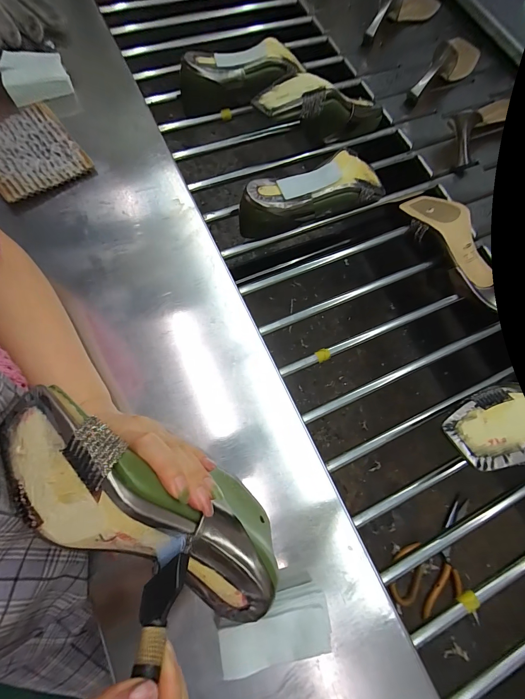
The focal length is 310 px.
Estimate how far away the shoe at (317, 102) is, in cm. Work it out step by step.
Edge pixels: (272, 85), (371, 132)
Actual span across the view: about 17.4 cm
Span in the image = sqrt((371 - 272)^2 + (132 - 85)^2) = 110 px
Depth = focal length * actual span / span in the image = 310 * 17.4 / 110 = 49.0 cm
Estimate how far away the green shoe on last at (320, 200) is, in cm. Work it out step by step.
Edge pixels: (238, 219), (375, 173)
Actual span across the view: about 21.0 cm
Span in the image = sqrt((375 - 238)^2 + (219 - 173)^2) = 145 px
Depth = focal length * actual span / span in the image = 310 * 21.0 / 145 = 44.9 cm
